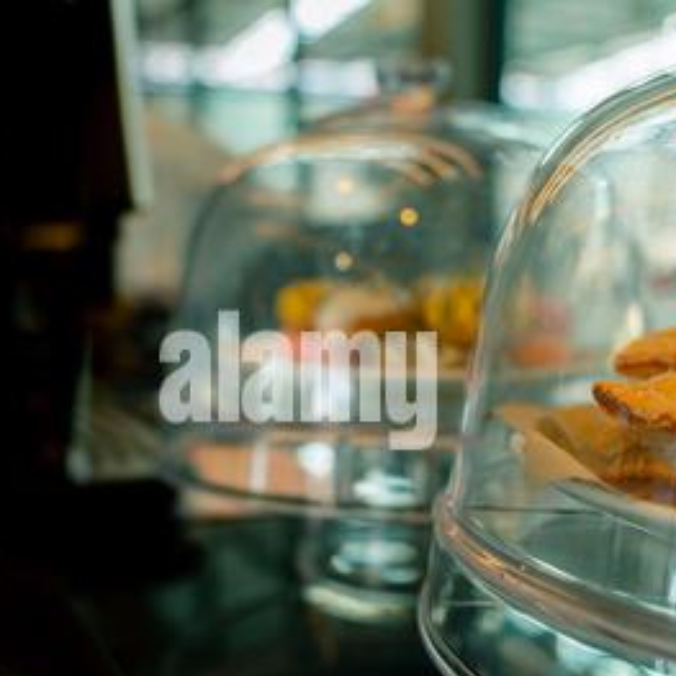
### How far away does the blurred yellow food item seen at (453, 309) sit from the point where this was shot?
33.8 inches

### From this vantage point, how far off is pixel (386, 674)?
30.3 inches

### Is it the case that pixel (338, 574) lies farther from the camera than pixel (659, 620)? Write 1 for yes and 0 for no.
1

### Please tell me the depth of the glass dome cover seen at (345, 278) as seen from the camera.
35.1 inches

